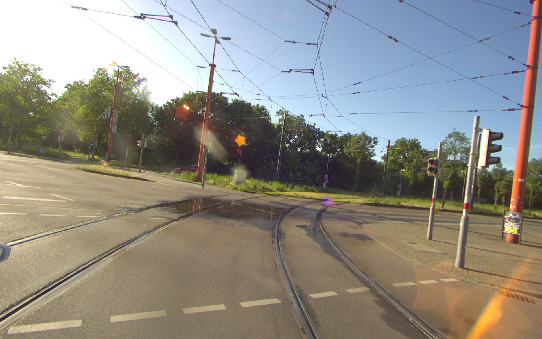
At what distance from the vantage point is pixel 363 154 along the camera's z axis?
39.6 m

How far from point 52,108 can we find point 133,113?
12367mm

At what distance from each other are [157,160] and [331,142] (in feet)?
113

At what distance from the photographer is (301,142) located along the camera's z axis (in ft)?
184

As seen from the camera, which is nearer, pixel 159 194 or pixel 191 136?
pixel 159 194

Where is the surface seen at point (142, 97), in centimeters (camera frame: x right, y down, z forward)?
(-2712, -1591, 5814)

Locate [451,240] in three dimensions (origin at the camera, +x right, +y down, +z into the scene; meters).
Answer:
(6.90, 2.36, 10.74)

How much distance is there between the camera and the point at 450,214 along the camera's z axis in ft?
85.7

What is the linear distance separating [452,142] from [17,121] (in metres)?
64.5

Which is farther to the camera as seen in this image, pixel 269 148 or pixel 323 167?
pixel 323 167

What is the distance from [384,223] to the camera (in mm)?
14184

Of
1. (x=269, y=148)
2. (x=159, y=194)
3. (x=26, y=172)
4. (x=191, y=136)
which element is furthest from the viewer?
(x=269, y=148)

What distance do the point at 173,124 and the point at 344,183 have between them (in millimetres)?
35976

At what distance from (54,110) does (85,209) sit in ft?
172

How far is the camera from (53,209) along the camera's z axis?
7097mm

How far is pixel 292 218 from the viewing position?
11169 mm

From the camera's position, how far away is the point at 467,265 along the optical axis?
6945 millimetres

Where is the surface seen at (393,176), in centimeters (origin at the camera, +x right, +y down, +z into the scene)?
(3048, -9, 6979)

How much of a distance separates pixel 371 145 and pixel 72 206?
38947mm

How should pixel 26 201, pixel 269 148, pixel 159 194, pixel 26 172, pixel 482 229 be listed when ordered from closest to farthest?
pixel 26 201, pixel 159 194, pixel 26 172, pixel 482 229, pixel 269 148

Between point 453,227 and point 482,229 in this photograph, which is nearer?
point 453,227

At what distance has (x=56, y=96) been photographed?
50.1 meters

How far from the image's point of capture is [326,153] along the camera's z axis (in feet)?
189
